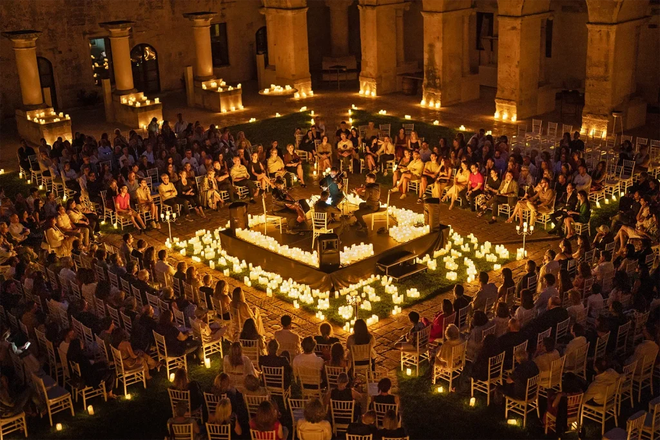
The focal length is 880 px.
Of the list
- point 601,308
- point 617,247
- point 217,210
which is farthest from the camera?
point 217,210

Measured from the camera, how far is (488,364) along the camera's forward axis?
440 inches

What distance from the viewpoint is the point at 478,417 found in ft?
36.6

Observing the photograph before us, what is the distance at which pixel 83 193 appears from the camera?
1869 cm

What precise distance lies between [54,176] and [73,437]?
34.1 feet

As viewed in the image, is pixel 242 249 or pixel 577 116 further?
pixel 577 116

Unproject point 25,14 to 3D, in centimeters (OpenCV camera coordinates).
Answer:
(-976, -659, 2823)

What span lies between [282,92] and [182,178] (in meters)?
11.9

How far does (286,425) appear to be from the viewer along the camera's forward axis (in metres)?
11.3

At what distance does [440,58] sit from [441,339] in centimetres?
1645

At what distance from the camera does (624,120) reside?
2377 cm

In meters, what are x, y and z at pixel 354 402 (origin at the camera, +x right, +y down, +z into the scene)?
(0.30, 2.21, 10.68)

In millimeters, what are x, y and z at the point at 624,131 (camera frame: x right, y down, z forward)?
(7945, -2384, 23781)

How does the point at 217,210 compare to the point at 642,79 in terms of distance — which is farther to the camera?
the point at 642,79

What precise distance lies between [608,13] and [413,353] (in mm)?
13866

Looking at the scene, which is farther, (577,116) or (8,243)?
(577,116)

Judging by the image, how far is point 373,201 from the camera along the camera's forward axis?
16828 millimetres

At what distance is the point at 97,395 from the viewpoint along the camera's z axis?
39.4 feet

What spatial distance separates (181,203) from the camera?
18.9 metres

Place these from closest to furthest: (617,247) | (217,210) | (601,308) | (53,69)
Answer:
(601,308) → (617,247) → (217,210) → (53,69)

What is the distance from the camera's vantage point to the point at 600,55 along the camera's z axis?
23.1 m

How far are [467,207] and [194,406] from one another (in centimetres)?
941

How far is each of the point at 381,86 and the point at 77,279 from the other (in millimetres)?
17623
